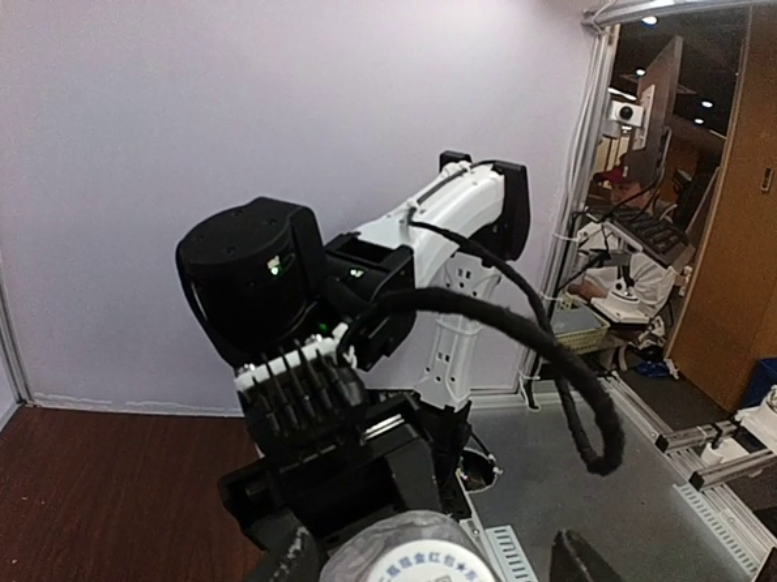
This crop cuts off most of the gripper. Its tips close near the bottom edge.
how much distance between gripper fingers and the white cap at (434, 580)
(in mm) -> 22
